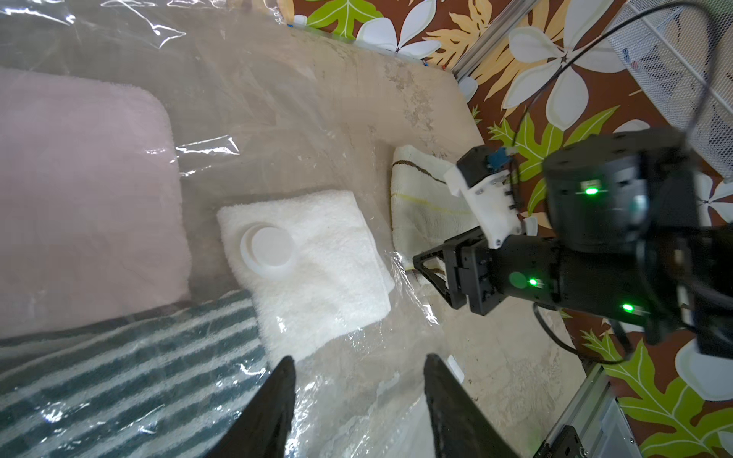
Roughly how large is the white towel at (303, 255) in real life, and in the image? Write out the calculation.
Actual span ≈ 14.5 cm
Edges: (281, 200), (337, 336)
Apparent span = √((337 - 281)² + (336 - 200)²) = 147 px
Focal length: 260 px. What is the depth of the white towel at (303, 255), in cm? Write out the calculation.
Depth = focal length × actual span / apparent span = 260 × 14.5 / 147 = 25.6 cm
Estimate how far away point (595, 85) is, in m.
0.508
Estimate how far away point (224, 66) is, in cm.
33.3
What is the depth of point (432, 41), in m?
0.607
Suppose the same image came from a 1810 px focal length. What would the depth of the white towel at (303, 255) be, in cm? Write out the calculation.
Depth = focal length × actual span / apparent span = 1810 × 14.5 / 147 = 178.5 cm
